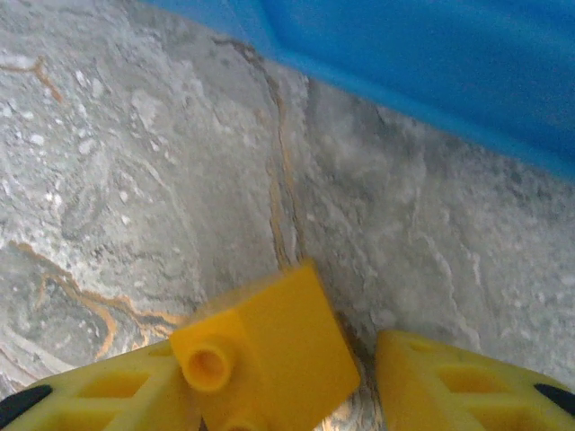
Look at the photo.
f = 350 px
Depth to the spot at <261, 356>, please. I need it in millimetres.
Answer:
Roughly 66 mm from the viewpoint.
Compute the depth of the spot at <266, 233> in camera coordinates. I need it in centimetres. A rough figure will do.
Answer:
Around 10 cm.
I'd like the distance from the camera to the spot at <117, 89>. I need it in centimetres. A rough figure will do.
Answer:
It's about 10 cm away.
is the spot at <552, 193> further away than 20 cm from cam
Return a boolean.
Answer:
False
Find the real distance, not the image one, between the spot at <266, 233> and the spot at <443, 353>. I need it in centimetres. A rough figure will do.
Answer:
About 5 cm apart.
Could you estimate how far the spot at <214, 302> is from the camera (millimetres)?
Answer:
About 90 mm.
